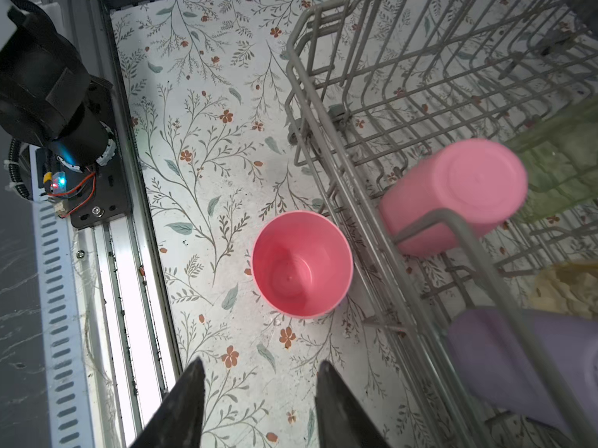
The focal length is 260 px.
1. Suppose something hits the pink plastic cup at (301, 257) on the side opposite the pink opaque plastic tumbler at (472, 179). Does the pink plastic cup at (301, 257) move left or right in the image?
Right.
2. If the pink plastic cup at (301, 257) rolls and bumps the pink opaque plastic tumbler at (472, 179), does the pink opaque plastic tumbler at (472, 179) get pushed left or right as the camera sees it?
Right.
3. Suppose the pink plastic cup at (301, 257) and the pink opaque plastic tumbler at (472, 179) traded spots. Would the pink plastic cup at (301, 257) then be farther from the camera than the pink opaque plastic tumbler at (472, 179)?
No.
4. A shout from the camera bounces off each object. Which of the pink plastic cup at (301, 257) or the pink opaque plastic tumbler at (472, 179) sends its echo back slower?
The pink plastic cup.
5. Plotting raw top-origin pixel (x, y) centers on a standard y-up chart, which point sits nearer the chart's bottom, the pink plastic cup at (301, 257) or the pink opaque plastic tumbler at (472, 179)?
The pink opaque plastic tumbler.
